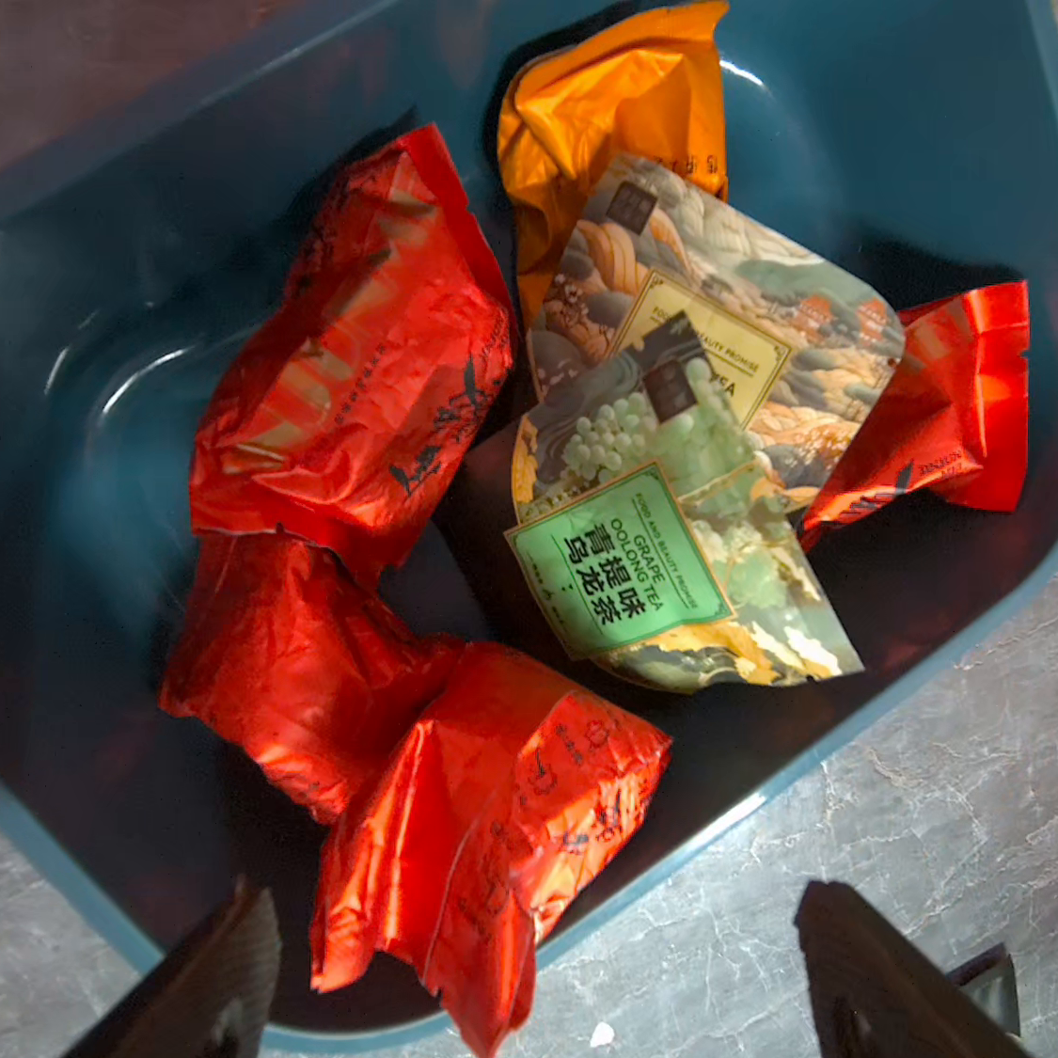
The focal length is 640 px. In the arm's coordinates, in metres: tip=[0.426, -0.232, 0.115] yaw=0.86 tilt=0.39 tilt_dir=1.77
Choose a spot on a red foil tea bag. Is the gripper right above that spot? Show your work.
Red foil tea bag: at (505, 805)
Spot straight below the gripper: (515, 843)
Offset right in the image ~ -0.001 m
Offset up in the image ~ 0.004 m
Image right, in the arm's axes = (cos(yaw), sin(yaw)) = (cos(0.86), sin(0.86)) = (0.652, 0.758)
Image up, in the arm's axes = (-sin(yaw), cos(yaw)) = (-0.758, 0.652)
Move = offset right * image right + offset up * image up = -0.001 * (0.652, 0.758) + 0.004 * (-0.758, 0.652) = (-0.004, 0.002) m
Target = tip + move = (0.426, -0.232) + (-0.004, 0.002) = (0.422, -0.230) m
Distance to move = sqrt((-0.004)**2 + 0.002**2) = 0.004 m
Lined up (within 0.02 m)? 0.004 < 0.02, so yes
